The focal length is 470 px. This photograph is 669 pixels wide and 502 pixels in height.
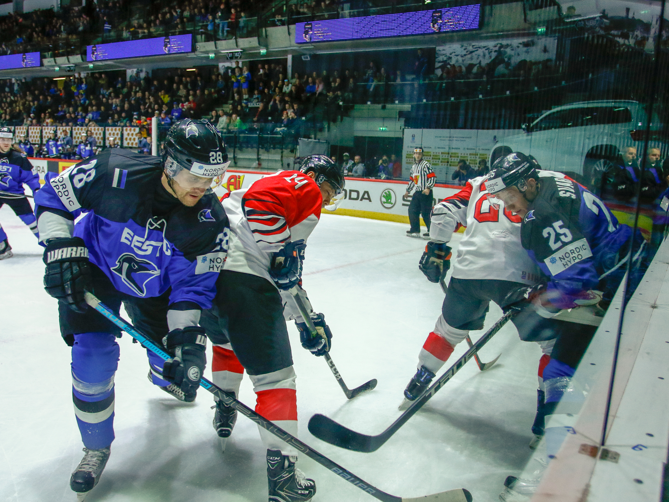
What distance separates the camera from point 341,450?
164cm

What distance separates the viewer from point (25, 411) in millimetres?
1801

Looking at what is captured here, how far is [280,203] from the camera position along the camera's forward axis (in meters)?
1.46

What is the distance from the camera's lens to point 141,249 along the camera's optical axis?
137cm

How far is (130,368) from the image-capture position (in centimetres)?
223

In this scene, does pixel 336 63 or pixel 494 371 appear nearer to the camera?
pixel 494 371

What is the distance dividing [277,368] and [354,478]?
37 cm

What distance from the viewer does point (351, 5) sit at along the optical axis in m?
10.6

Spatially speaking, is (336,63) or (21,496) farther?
(336,63)

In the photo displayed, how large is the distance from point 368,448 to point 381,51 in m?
9.37

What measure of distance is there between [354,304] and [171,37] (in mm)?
13364

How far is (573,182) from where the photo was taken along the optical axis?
3.22 feet

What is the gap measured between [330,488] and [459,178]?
4.69m

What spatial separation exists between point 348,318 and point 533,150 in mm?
1981

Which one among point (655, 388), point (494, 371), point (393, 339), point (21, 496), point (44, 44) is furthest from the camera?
point (44, 44)

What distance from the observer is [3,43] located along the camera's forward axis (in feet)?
56.9

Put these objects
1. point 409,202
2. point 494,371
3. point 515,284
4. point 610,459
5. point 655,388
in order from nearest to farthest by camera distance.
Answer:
point 610,459, point 655,388, point 515,284, point 494,371, point 409,202

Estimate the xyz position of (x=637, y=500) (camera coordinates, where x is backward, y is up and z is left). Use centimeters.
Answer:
(-67, -35, -43)

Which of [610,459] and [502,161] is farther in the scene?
[502,161]

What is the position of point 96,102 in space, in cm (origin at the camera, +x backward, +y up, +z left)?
(-1542, 497, 798)

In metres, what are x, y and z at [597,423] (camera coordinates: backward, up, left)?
(-0.79, -0.29, -0.44)

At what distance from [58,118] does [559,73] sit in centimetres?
1812

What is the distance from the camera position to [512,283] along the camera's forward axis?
1728mm
